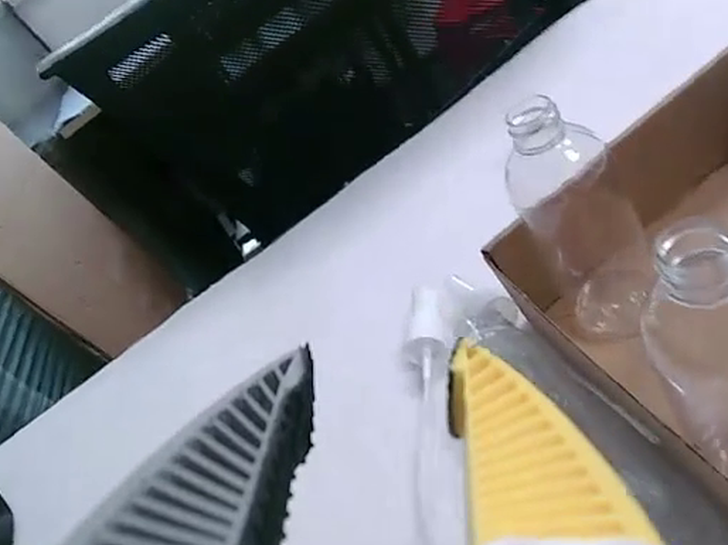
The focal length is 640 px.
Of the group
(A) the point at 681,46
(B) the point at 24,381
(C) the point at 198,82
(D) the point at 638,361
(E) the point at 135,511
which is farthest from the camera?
(B) the point at 24,381

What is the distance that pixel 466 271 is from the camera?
396mm

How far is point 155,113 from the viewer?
0.609 metres

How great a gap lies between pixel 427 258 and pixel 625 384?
16.8cm

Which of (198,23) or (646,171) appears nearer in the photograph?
(646,171)

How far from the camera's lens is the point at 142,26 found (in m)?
0.507

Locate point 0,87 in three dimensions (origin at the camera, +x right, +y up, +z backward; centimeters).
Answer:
(-103.1, 52.7, -179.0)

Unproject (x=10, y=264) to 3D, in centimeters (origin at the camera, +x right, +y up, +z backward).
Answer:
(-65.2, 1.6, -117.7)

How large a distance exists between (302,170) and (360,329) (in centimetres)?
35.5

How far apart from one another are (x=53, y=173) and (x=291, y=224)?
963 millimetres

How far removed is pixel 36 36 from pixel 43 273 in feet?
4.263

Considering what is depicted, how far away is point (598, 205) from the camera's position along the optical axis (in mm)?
256

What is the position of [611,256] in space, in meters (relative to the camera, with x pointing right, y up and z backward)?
(0.105, 0.007, -0.274)

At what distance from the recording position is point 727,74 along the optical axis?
0.985 ft

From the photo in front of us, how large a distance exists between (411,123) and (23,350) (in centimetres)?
84.6

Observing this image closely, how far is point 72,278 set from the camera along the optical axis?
1.335 m

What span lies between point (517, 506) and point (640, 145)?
261 mm

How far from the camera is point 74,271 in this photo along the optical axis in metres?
1.347

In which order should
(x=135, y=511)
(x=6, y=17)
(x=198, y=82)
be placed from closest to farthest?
(x=135, y=511) < (x=198, y=82) < (x=6, y=17)

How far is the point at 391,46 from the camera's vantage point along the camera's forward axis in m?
0.622

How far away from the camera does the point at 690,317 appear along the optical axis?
7.06 inches

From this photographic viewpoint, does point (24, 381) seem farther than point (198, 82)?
Yes
